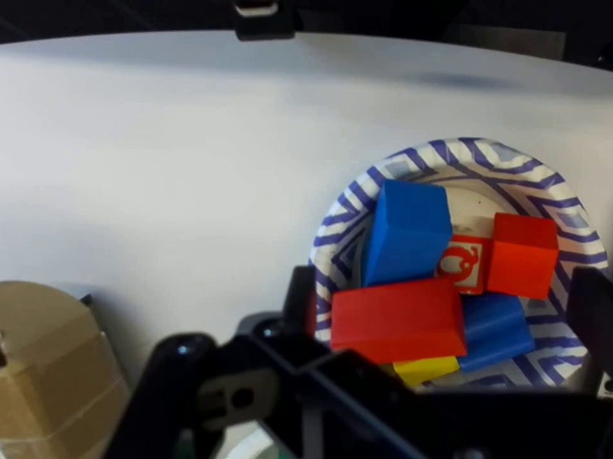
- will need to grip the red-orange cube at (525, 240), how wide is it
Measure in centimetres. Tell me briefly.
- Just about 3.0 cm.
- Estimate how far from the lens the red-orange cube at (525, 240) is. Measure in centimetres. Answer in a sentence.
- It's about 22.9 cm away.
- Let me know the depth of the patterned bowl. Measure in centimetres. Tell me briefly.
- Roughly 23.4 cm from the viewpoint.
